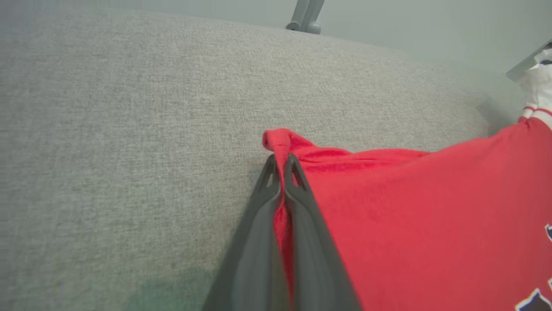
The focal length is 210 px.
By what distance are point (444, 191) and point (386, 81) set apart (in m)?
0.11

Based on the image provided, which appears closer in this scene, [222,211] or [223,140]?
[222,211]

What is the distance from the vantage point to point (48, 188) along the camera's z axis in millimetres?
87

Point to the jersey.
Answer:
[431, 207]

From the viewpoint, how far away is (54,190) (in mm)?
87

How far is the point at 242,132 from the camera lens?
12.8 cm

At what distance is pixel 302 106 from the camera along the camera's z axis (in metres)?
0.15

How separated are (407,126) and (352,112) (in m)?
0.05

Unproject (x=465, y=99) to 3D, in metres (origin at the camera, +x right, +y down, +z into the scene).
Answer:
(0.223, -0.059, 0.239)

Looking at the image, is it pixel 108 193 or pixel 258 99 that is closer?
pixel 108 193

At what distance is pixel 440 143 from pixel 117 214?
0.23m

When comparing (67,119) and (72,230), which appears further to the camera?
(67,119)

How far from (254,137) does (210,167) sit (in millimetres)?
33

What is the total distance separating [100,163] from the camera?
3.85 inches

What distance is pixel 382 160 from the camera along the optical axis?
0.468 ft

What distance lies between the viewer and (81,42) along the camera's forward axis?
13.2 cm

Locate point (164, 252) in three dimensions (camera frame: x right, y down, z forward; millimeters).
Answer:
(-46, 43, 87)

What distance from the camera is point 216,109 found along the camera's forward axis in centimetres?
13.2
